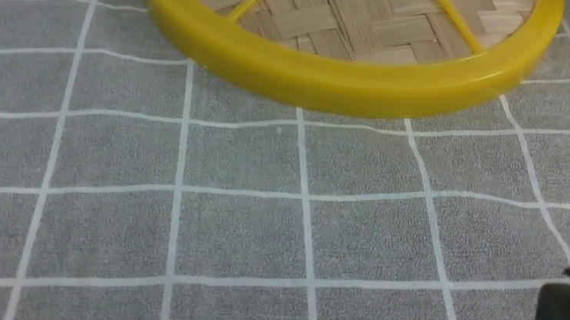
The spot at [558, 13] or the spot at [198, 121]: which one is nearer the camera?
the spot at [198, 121]

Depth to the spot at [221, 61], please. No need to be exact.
Its depth is about 12 inches.

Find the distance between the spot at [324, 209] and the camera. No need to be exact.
It's about 10 inches away.

